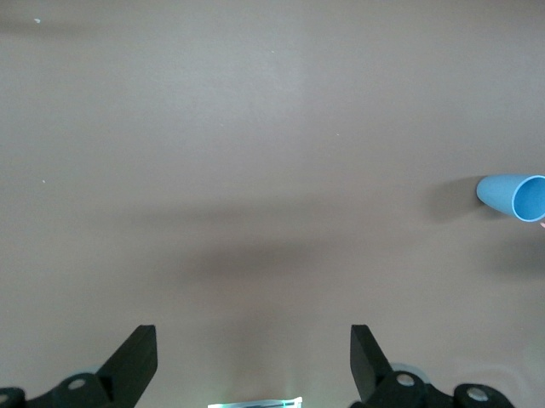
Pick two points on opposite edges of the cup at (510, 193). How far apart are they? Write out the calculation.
True span ≈ 7.2 cm
Endpoints: (510, 174), (510, 215)
Span in the image = 215 - 174 = 41 px
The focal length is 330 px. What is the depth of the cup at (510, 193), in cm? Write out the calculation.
Depth = focal length * true span / span in the image = 330 * 7.2 / 41 = 58.0 cm
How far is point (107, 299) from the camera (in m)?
0.60
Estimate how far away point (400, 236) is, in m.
0.63
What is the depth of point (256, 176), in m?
0.58
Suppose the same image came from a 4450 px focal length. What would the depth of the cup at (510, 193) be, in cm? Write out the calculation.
Depth = focal length * true span / span in the image = 4450 * 7.2 / 41 = 781.5 cm
